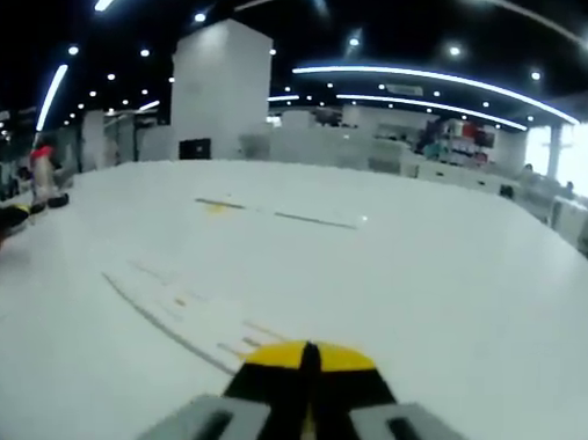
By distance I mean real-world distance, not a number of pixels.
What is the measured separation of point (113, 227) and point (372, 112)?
5.851 metres

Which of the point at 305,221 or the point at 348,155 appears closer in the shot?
the point at 305,221

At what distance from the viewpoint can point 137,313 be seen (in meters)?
0.139

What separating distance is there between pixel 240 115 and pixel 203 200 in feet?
9.657

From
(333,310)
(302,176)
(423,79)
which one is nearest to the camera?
(333,310)

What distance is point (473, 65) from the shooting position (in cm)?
305.1

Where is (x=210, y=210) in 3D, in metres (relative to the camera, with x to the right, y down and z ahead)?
(-0.131, -0.016, 0.367)

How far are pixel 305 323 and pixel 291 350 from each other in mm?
55

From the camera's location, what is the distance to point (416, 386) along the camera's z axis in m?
0.094

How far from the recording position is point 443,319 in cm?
14.2

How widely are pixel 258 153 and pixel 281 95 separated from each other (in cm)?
357.5

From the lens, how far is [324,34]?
3.176 m

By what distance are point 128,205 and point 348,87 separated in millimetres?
5749

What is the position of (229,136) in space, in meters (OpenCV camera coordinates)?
(-0.819, -1.053, 2.862)

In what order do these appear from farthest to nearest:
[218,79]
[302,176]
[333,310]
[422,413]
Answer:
[218,79] → [302,176] → [333,310] → [422,413]

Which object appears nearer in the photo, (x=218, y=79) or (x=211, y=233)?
(x=211, y=233)

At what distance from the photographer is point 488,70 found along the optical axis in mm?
2969

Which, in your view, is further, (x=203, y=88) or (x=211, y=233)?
(x=203, y=88)

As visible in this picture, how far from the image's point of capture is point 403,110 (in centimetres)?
486.2

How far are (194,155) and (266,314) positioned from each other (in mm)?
2793

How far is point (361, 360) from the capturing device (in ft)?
0.281

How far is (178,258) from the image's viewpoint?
21.8cm

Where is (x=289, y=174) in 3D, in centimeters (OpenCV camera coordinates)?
(-1.4, -13.0, 68.9)
